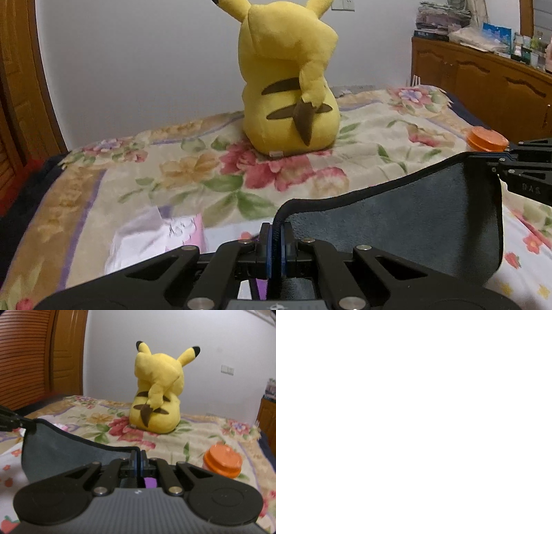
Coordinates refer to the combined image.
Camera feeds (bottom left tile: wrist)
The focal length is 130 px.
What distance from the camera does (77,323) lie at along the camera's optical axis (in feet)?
4.118

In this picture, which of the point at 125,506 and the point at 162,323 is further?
the point at 162,323

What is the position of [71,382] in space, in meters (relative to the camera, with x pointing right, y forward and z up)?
(-0.952, 1.567, 0.572)

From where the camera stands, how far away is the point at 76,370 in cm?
158.9

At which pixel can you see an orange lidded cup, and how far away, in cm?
(222,461), 16.9 cm

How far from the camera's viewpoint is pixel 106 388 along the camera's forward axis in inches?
68.52

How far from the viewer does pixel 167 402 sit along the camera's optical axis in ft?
1.772

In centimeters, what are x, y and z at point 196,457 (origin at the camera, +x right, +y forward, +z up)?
(20.7, 41.3, -12.5)

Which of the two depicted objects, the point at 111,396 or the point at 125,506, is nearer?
the point at 125,506

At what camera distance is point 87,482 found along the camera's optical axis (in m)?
0.064

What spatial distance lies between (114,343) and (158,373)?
4.534 feet

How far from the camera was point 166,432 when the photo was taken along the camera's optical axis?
0.558 meters

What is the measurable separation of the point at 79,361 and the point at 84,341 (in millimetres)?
341

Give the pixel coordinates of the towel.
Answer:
[68,448]

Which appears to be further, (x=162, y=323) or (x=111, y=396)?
(x=111, y=396)

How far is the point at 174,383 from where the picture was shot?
1.709 ft

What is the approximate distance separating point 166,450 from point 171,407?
0.199 metres

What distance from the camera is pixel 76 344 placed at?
1.421 metres

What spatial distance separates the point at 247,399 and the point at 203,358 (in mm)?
757
